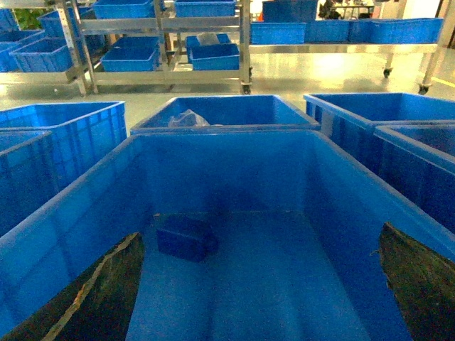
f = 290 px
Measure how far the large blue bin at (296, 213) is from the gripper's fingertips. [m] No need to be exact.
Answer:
Estimated at 0.44 m.
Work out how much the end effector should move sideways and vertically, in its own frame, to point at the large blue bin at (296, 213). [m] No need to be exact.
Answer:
It's 0.11 m right and 0.25 m down.
